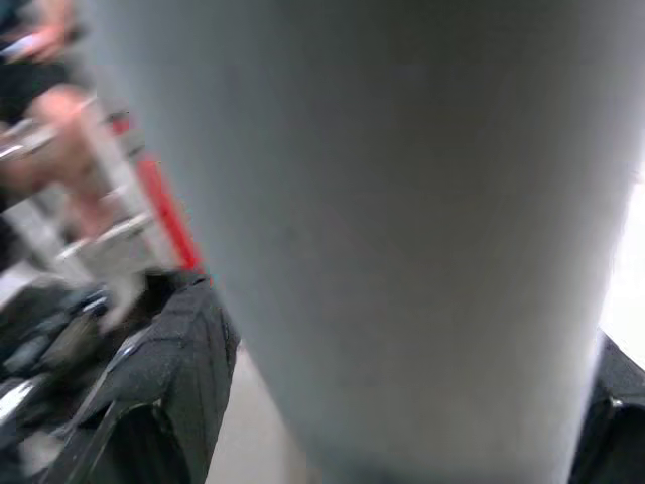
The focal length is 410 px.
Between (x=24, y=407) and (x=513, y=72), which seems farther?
(x=24, y=407)

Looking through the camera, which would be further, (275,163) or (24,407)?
(24,407)

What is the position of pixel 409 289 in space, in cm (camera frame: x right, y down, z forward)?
(1.0, 0.6, 4.7)

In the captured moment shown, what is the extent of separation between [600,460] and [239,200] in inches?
2.55

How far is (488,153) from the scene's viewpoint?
0.129 ft

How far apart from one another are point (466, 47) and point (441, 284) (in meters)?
0.025

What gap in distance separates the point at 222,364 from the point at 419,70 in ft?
0.204

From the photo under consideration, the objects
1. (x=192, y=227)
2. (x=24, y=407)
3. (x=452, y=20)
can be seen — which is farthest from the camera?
(x=24, y=407)

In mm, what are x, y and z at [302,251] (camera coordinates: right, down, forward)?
(-2, 2, 48)

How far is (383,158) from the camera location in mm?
40

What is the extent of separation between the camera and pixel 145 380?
61 mm

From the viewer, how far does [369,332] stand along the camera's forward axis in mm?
51

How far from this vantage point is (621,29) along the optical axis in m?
0.036

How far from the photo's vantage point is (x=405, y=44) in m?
0.035

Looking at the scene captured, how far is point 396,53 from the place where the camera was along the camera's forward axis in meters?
0.036

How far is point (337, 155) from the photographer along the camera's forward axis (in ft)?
0.133

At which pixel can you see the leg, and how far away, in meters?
(403,233), 0.044 meters
